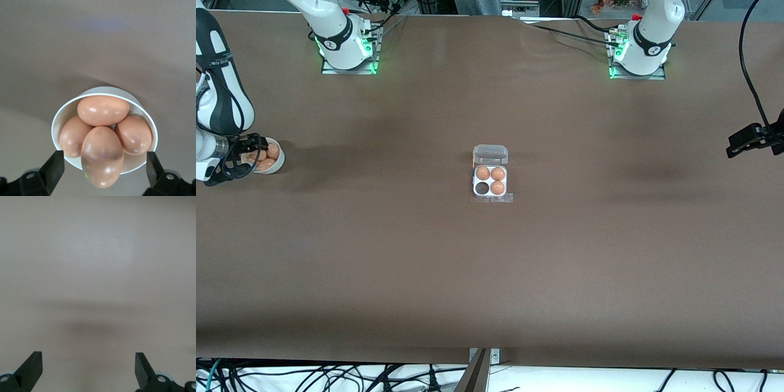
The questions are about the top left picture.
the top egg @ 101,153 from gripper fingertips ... 0.6in
